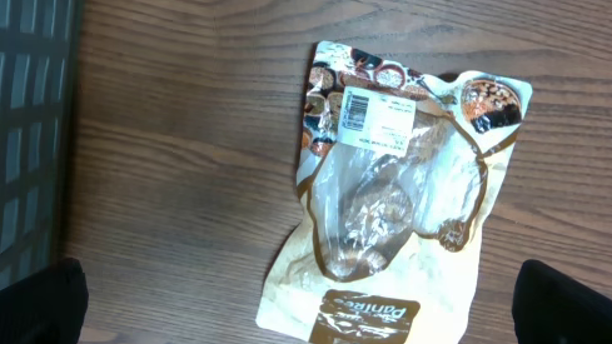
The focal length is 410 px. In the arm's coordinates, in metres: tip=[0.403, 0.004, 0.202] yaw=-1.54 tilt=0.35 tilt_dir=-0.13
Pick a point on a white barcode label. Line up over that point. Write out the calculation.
White barcode label: pixel (377, 114)
Going straight down, the gripper lands at: (276, 153)
Offset right in the image ≈ 0.069 m
Offset up in the image ≈ 0.031 m
Image right, in the arm's axes = (cos(yaw), sin(yaw)) = (cos(-1.54), sin(-1.54)) = (0.031, -1.000)
Image up, in the arm's axes = (-sin(yaw), cos(yaw)) = (1.000, 0.031)
Move = offset right × image right + offset up × image up = 0.069 × (0.031, -1.000) + 0.031 × (1.000, 0.031) = (0.033, -0.068) m
New position = tip + move = (0.403, 0.004) + (0.033, -0.068) = (0.436, -0.064) m
Distance to move = √(0.033² + (-0.068)²) = 0.076 m
Already lined up (within 0.02 m)? 0.076 ≥ 0.02, so no
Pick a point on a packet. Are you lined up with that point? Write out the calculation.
Packet: pixel (408, 139)
Going straight down, the gripper lands at: (276, 153)
Offset right in the image ≈ 0.090 m
Offset up in the image ≈ 0.014 m
Image right, in the arm's axes = (cos(yaw), sin(yaw)) = (cos(-1.54), sin(-1.54)) = (0.031, -1.000)
Image up, in the arm's axes = (-sin(yaw), cos(yaw)) = (1.000, 0.031)
Move = offset right × image right + offset up × image up = 0.090 × (0.031, -1.000) + 0.014 × (1.000, 0.031) = (0.017, -0.090) m
New position = tip + move = (0.403, 0.004) + (0.017, -0.090) = (0.420, -0.086) m
Distance to move = √(0.017² + (-0.090)²) = 0.092 m
Lined up (within 0.02 m)? 0.092 ≥ 0.02, so no
